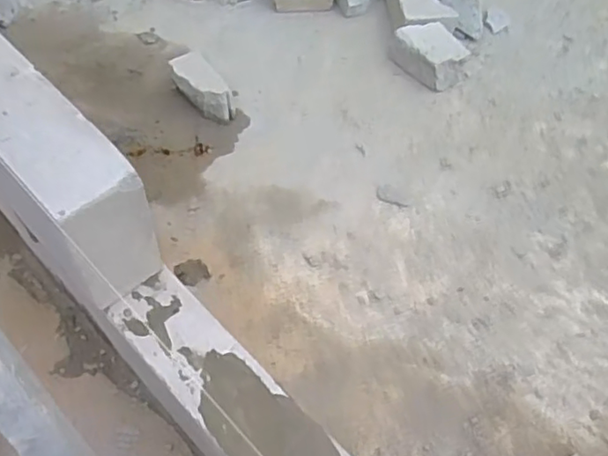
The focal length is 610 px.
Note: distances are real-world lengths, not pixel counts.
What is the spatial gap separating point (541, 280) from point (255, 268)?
0.490 m

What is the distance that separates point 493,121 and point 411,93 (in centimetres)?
17.3

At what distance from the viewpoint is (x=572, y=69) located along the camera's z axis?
1298 mm

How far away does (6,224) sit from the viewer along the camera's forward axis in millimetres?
1033

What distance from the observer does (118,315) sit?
2.453 feet

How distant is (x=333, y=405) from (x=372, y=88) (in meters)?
0.660

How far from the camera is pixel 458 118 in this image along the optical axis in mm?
1215

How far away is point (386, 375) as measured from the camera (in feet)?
3.057

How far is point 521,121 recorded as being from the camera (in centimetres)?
121.7

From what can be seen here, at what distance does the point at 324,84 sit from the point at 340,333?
54.8cm

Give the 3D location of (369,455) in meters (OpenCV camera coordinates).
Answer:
(0.094, 0.327, 0.871)

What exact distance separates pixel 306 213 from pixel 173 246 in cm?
24.0

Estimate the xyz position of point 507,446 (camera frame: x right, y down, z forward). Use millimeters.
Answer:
(297, 319, 884)

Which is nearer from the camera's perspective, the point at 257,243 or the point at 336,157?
the point at 257,243

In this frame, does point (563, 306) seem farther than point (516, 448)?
Yes

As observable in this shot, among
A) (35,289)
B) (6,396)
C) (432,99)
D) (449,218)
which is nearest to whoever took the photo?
(6,396)

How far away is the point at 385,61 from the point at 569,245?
53.5 centimetres

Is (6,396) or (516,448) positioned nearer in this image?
(6,396)

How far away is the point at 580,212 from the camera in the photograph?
3.630 ft

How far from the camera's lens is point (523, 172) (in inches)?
45.56

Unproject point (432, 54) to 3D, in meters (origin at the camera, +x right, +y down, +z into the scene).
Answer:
(0.257, -0.349, 1.217)

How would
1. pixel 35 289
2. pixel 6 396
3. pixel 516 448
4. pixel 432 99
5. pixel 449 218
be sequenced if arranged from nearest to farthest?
pixel 6 396 < pixel 516 448 < pixel 35 289 < pixel 449 218 < pixel 432 99

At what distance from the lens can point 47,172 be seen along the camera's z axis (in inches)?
24.58
